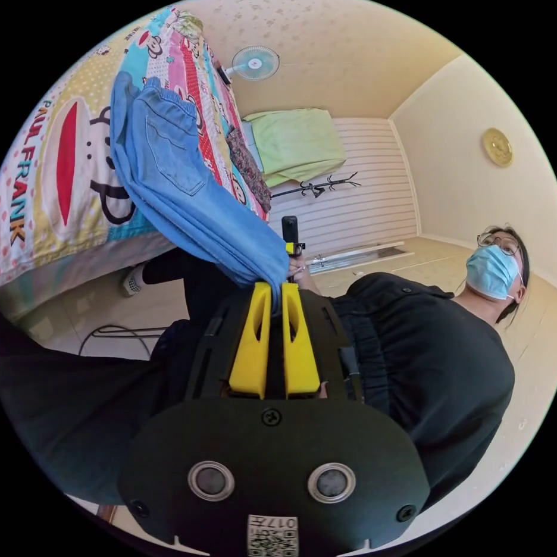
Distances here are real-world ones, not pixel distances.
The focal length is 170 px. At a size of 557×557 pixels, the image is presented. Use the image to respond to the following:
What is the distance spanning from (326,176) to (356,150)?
2.093ft

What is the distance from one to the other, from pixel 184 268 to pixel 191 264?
0.038 m

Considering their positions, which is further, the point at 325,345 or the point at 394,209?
the point at 394,209

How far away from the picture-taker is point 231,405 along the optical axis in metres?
0.046

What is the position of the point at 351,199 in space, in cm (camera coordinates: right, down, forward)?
(99.3, -109.0, 204.1)

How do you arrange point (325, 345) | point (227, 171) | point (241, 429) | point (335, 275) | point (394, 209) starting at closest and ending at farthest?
point (241, 429) < point (325, 345) < point (227, 171) < point (335, 275) < point (394, 209)

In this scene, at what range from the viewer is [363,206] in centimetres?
206.1

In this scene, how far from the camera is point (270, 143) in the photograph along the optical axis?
62.46 inches

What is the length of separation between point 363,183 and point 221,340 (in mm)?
2606

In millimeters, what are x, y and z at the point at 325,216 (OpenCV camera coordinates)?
(635, -845, 2163)

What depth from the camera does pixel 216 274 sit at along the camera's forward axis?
0.434m

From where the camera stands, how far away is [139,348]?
22.51 inches

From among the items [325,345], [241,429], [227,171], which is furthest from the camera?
[227,171]

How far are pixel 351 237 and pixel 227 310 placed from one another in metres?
2.464

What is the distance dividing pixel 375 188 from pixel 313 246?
1.261 metres

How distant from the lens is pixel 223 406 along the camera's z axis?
46 millimetres

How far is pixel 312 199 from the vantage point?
81.92 inches

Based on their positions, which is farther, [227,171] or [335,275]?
[335,275]

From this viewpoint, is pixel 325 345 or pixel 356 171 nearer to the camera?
pixel 325 345

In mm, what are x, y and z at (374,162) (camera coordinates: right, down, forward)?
(1338, -1664, 1821)

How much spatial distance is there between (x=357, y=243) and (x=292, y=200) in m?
1.105

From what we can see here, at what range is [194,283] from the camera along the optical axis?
17.06 inches

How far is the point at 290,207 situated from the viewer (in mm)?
2152
